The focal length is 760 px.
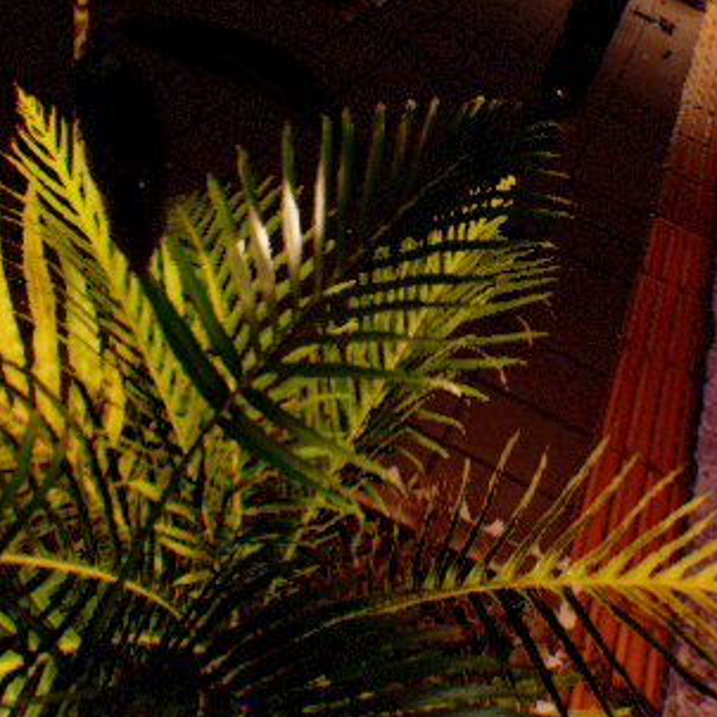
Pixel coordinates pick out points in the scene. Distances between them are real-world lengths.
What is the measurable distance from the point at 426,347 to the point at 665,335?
205 cm

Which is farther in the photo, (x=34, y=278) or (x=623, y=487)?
(x=623, y=487)

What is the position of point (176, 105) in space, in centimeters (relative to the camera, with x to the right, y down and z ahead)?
(-73, -105, 315)

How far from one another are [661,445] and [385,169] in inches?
62.2

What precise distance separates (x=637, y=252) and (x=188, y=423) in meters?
2.64

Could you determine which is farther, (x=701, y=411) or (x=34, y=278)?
(x=701, y=411)

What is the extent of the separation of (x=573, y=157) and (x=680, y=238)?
2.25 ft

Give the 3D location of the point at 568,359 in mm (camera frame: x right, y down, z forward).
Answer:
(760, 1, 2685)

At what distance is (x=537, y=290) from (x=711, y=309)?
77cm

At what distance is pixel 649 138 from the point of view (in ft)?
13.1

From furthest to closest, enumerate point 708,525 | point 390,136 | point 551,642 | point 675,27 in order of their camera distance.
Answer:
1. point 675,27
2. point 390,136
3. point 708,525
4. point 551,642

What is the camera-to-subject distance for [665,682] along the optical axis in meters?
1.97

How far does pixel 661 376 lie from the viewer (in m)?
2.72

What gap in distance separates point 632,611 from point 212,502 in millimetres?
1414

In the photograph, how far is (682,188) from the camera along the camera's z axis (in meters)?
3.65

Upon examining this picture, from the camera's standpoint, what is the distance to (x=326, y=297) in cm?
80

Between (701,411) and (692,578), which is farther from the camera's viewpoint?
(701,411)

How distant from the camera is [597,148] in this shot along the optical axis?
12.3ft

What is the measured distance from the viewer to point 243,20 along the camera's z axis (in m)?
3.76

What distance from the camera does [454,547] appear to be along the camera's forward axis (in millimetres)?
1619

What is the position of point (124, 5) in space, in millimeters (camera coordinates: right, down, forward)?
(-1086, -1667, 3577)

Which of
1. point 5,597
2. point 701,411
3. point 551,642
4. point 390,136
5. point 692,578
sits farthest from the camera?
point 390,136

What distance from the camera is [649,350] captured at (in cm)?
278
